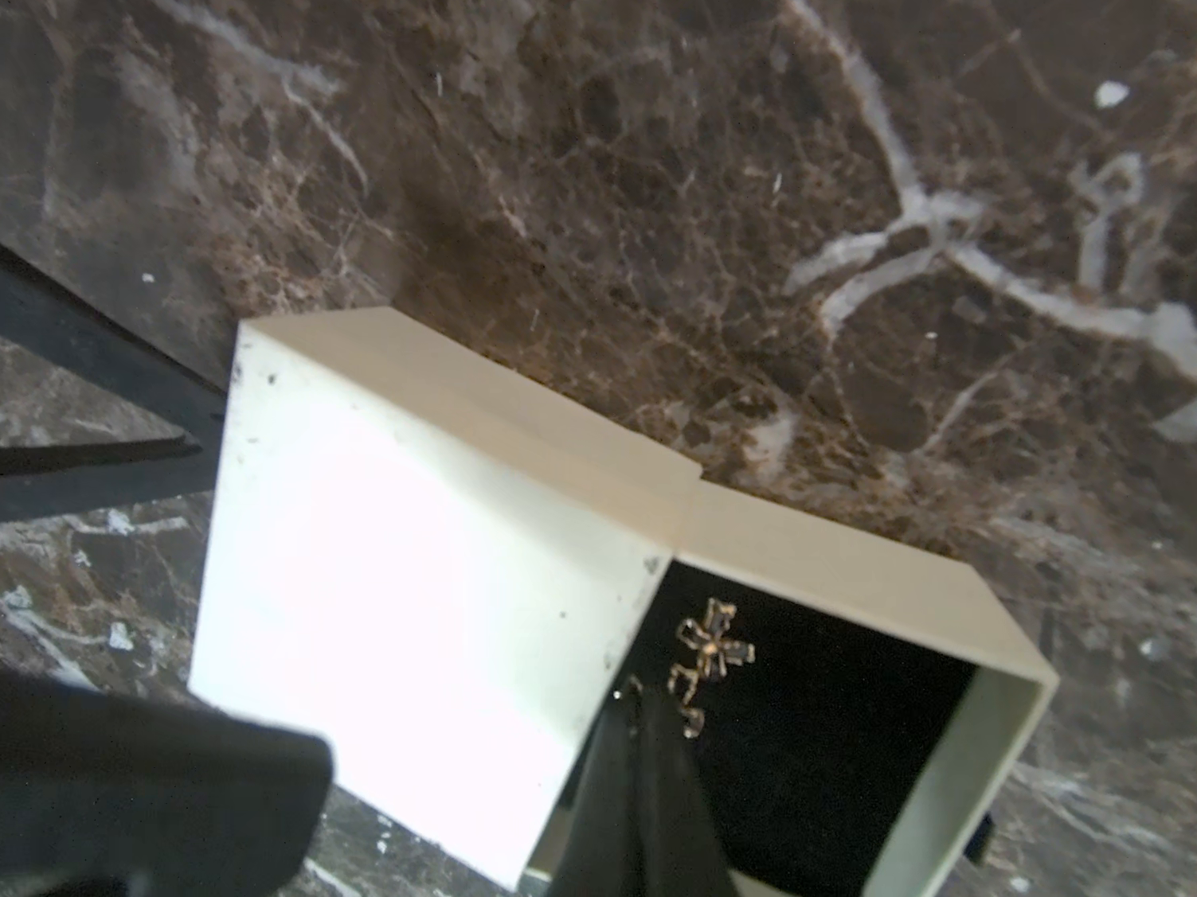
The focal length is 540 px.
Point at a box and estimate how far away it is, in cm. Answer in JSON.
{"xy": [453, 544], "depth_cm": 8.7}
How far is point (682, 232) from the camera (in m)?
0.105
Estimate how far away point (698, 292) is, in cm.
10.7
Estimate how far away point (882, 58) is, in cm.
9.2
